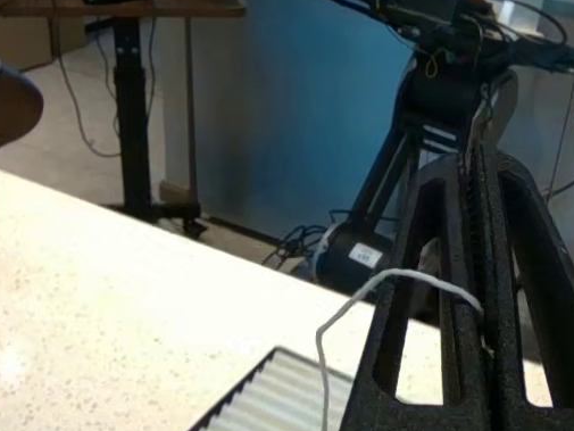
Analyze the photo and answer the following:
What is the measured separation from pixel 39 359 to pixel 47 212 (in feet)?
0.55

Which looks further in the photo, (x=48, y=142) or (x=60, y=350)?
(x=48, y=142)

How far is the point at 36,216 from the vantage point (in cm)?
57.2

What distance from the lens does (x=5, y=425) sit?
15.66 inches

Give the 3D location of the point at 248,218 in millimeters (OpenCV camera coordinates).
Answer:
(-88, 6, 1932)

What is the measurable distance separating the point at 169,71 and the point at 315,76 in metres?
0.41

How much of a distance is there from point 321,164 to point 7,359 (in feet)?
4.37

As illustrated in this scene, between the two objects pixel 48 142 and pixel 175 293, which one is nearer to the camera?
pixel 175 293

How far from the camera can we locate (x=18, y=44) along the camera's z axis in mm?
2888

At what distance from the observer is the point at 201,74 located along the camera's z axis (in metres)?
1.81

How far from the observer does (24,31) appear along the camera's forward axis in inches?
113.65

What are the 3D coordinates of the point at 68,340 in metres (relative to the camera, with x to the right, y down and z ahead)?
(-0.123, 0.072, 0.453)

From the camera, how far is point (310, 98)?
1669mm

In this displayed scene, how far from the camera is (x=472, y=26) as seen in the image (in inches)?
36.59

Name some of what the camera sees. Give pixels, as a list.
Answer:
- white string (325, 397)

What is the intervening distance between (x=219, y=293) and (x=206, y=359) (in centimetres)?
6.4

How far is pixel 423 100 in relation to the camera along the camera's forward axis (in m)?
1.01
